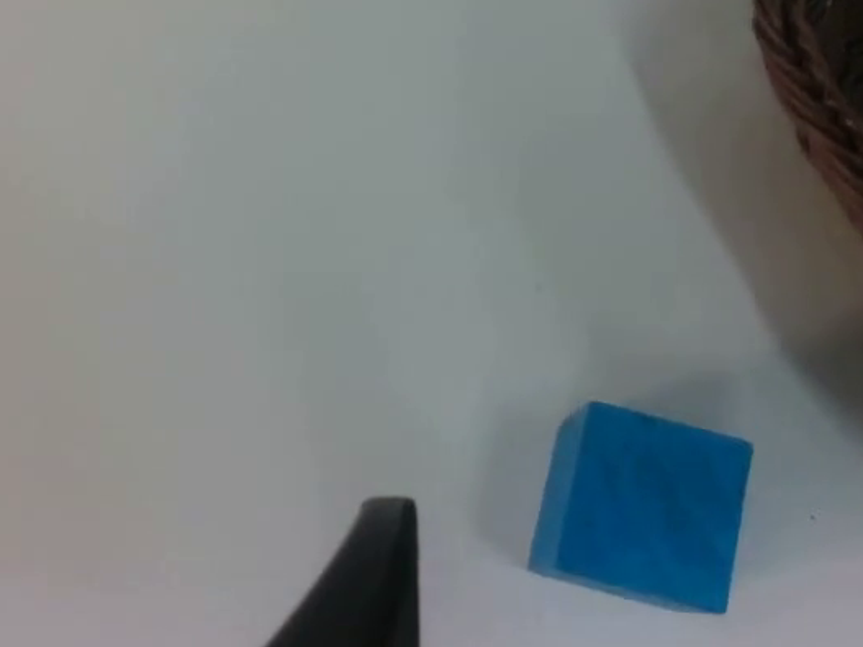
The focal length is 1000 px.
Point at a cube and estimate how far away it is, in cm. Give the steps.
Pixel: (641, 505)
Opposite edges: (622, 595), (666, 420)
Size in the image = sqrt((666 - 622)^2 + (595 - 420)^2) = 180 px
Actual size ≈ 5.0 cm
Depth = focal length * actual size / size in the image = 1000 * 5.0 / 180 = 27.8 cm
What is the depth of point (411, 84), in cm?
36.5
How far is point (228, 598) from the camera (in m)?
0.310
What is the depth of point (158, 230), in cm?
34.2
